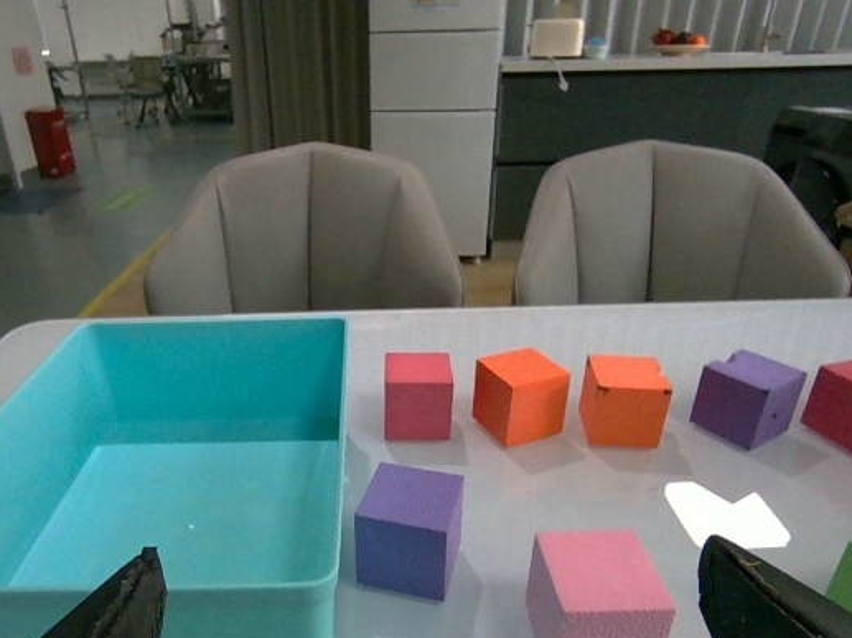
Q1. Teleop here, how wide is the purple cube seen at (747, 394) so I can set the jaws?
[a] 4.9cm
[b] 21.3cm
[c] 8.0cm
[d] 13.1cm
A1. c

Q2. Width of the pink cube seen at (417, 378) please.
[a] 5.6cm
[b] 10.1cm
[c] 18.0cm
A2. a

